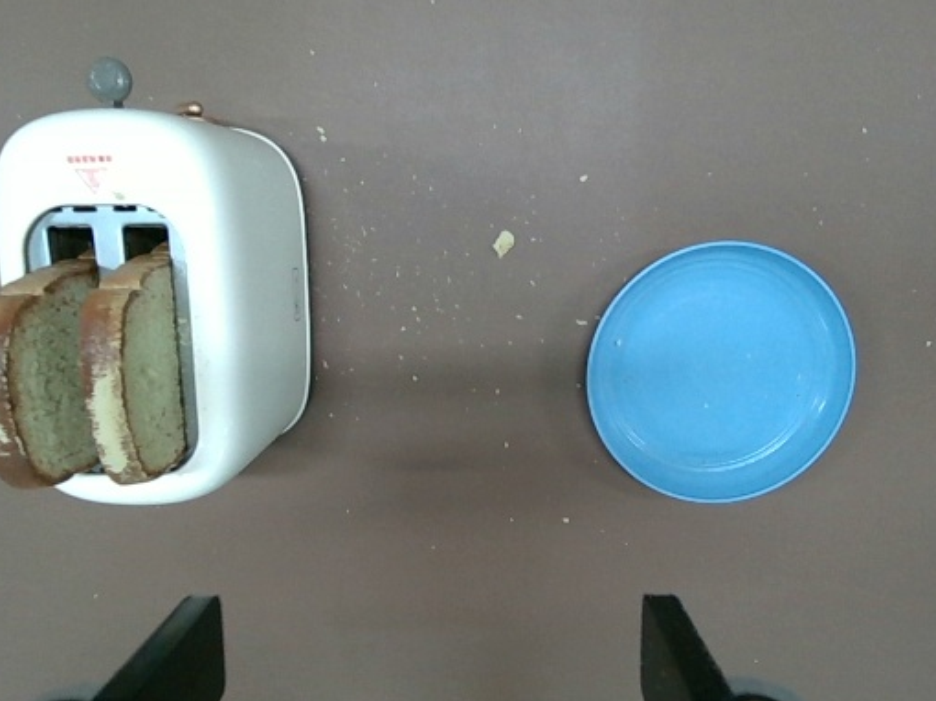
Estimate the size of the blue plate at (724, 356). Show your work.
True size ≈ 19.6 cm
Edge pixels: (588, 372), (854, 372)
Size in the image = 854 - 588 = 266 px
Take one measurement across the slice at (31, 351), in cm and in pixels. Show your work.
True size ≈ 10.5 cm
Edge pixels: (31, 272), (31, 487)
Size in the image = 487 - 272 = 215 px
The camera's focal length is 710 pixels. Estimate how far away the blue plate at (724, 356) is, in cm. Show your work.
Depth = focal length · true size / size in the image = 710 · 19.6 / 266 = 52.3 cm
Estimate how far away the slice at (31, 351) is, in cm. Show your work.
Depth = focal length · true size / size in the image = 710 · 10.5 / 215 = 34.7 cm
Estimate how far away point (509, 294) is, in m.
0.538
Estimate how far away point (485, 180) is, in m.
0.523
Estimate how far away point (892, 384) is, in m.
0.546
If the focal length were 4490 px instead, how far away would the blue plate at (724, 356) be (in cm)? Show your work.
Depth = focal length · true size / size in the image = 4490 · 19.6 / 266 = 330.8 cm
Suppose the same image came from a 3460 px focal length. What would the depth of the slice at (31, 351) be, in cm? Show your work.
Depth = focal length · true size / size in the image = 3460 · 10.5 / 215 = 169.0 cm
